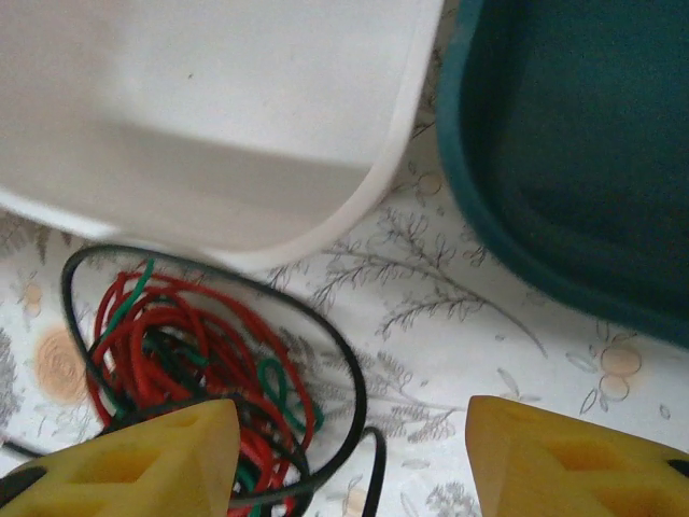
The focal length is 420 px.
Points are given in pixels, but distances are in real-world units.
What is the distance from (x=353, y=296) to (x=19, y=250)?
7.28 inches

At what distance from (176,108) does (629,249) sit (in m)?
0.197

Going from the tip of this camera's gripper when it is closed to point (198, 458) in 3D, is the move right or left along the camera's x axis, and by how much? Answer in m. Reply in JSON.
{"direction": "left", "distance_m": 0.026}

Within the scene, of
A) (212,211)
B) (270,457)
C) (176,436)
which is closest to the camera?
(176,436)

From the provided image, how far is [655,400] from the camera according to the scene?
145mm

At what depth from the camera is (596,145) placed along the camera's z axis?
0.483 ft

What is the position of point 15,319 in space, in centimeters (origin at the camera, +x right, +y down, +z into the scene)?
(-17.8, 3.3, 22.3)

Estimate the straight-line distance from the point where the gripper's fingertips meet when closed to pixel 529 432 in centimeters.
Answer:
3.7

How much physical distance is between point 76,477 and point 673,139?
18.6cm

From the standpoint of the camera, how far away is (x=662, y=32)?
14.1 cm

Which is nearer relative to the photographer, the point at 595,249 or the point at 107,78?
the point at 595,249

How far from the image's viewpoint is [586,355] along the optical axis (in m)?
0.151

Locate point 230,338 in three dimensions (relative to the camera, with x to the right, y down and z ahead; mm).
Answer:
(-51, 35, 183)

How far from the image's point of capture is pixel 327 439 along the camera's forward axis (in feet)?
0.580

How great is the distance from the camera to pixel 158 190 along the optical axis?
0.650ft

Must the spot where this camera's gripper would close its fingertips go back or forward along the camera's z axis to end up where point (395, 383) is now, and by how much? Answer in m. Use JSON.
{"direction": "forward", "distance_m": 0.076}

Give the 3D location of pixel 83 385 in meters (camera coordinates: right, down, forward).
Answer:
(-0.134, 0.064, 0.211)

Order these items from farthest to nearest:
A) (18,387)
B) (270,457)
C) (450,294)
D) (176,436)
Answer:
(18,387)
(450,294)
(270,457)
(176,436)

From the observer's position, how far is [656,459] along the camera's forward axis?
6.3 cm

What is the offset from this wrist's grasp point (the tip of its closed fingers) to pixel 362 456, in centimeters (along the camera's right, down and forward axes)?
(0.5, 4.6, 8.0)

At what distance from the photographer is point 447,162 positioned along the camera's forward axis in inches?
3.91

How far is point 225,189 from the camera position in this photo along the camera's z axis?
0.189 metres

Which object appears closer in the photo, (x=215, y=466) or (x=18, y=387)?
(x=215, y=466)

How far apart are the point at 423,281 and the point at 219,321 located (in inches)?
3.50

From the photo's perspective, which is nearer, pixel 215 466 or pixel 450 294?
pixel 215 466

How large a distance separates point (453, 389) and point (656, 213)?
9.5 centimetres

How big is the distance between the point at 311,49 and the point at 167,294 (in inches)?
4.70
